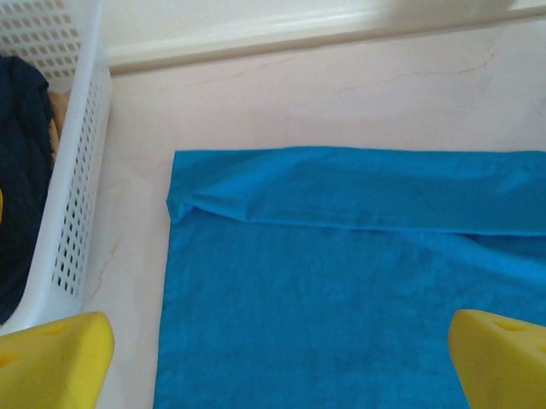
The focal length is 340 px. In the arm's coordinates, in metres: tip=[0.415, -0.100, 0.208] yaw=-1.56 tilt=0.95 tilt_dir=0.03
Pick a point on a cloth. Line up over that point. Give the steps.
Cloth: pixel (341, 281)
Where the gripper would land: (285, 365)
Offset right in the picture ~ 0.049 m
Offset up in the picture ~ 0.063 m
Picture right, in the arm's axes = (cos(yaw), sin(yaw)) = (cos(-1.56), sin(-1.56)) = (0.011, -1.000)
Picture up, in the arm's axes = (-sin(yaw), cos(yaw)) = (1.000, 0.011)
Move = offset right * picture right + offset up * picture up = 0.049 * (0.011, -1.000) + 0.063 * (1.000, 0.011) = (0.064, -0.048) m
New position = tip + move = (0.415, -0.100) + (0.064, -0.048) = (0.479, -0.148) m
Length of the move = sqrt(0.064**2 + (-0.048)**2) = 0.080 m
Lined up to begin with (within 0.02 m)? 0.080 >= 0.02, so no
